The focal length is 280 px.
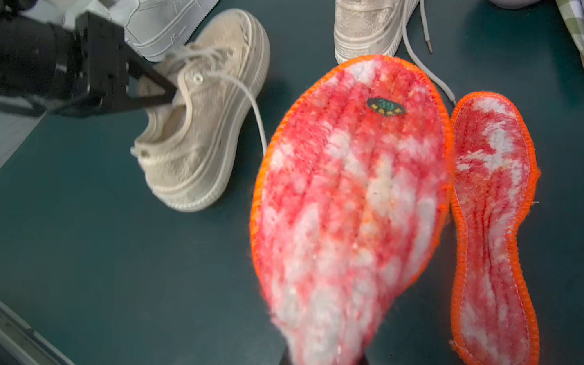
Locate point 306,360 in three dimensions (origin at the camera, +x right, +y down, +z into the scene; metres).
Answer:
(0.004, 0.038, 0.063)

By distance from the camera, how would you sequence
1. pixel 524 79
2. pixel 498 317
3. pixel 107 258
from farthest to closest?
pixel 107 258 > pixel 524 79 > pixel 498 317

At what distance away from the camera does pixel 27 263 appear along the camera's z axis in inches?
16.14

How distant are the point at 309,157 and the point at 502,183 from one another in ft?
0.745

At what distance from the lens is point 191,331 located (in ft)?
0.926

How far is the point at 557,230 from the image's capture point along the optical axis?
0.685 ft

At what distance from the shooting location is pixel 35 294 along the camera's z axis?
37.9cm

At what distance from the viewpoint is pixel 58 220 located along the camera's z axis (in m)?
0.429

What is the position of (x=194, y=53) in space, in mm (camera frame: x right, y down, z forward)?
(-106, -132, 312)

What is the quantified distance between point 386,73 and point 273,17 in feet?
1.403

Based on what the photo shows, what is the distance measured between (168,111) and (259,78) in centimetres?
11.0

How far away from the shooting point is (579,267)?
0.636 feet

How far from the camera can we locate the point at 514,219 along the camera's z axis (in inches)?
8.20

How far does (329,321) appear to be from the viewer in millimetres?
64

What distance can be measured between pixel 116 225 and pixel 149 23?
31.1 cm

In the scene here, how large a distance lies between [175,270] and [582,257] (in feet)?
1.244

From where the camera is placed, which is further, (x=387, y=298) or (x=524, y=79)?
(x=524, y=79)

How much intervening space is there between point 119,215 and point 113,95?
203mm

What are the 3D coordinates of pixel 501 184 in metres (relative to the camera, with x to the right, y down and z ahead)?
(0.186, 0.002, 0.229)

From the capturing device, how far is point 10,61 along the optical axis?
8.46 inches

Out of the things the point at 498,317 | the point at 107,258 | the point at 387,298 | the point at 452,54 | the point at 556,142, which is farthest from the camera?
the point at 107,258

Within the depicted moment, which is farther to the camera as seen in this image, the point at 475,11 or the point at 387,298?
the point at 475,11

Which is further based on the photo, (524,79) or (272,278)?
(524,79)
